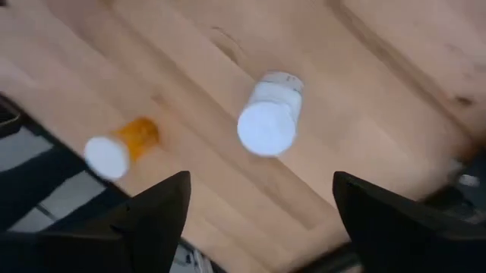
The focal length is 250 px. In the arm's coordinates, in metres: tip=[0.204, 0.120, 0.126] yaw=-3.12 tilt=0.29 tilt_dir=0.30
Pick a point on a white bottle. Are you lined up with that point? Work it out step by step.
White bottle: at (269, 117)
Going straight down, the gripper lands at: (280, 134)
Error right in the image ≈ -0.008 m
Error up in the image ≈ 0.011 m
Image right, in the arm's axes = (cos(yaw), sin(yaw)) = (cos(-3.12), sin(-3.12)) = (-1.000, -0.022)
Image up, in the arm's axes = (-sin(yaw), cos(yaw)) = (0.022, -1.000)
Move = error right * image right + error up * image up = -0.008 * (-1.000, -0.022) + 0.011 * (0.022, -1.000) = (0.008, -0.011) m
Goal = tip + move = (0.204, 0.120) + (0.008, -0.011) = (0.212, 0.109) m
Length of the move = sqrt(0.008^2 + (-0.011)^2) = 0.014 m
Lined up (within 0.02 m)? 0.014 < 0.02, so yes
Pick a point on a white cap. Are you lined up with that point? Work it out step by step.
White cap: at (107, 156)
Going straight down, the gripper lands at: (280, 134)
Error right in the image ≈ -0.159 m
Error up in the image ≈ -0.049 m
Image right, in the arm's axes = (cos(yaw), sin(yaw)) = (cos(-3.12), sin(-3.12)) = (-1.000, -0.022)
Image up, in the arm's axes = (-sin(yaw), cos(yaw)) = (0.022, -1.000)
Move = error right * image right + error up * image up = -0.159 * (-1.000, -0.022) + (-0.049) * (0.022, -1.000) = (0.158, 0.052) m
Goal = tip + move = (0.204, 0.120) + (0.158, 0.052) = (0.362, 0.172) m
Length of the move = sqrt(0.158^2 + 0.052^2) = 0.166 m
Lined up (within 0.02 m)? 0.166 >= 0.02, so no
